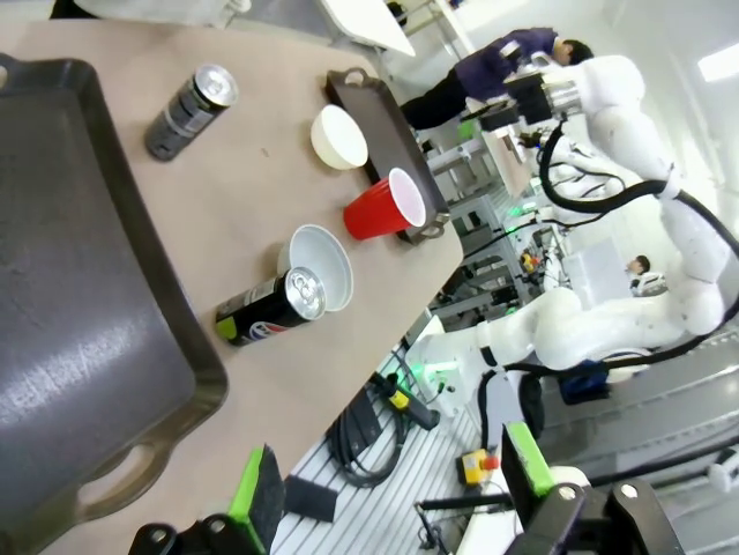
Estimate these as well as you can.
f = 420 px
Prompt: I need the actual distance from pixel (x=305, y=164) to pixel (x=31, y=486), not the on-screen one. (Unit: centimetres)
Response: Somewhere around 56.5 cm.

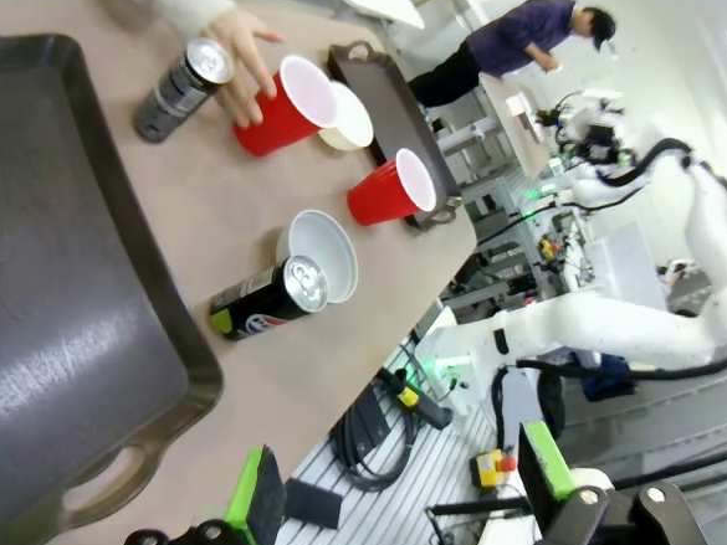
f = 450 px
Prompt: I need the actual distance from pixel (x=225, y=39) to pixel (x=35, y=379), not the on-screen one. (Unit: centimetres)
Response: Somewhere around 36.9 cm.

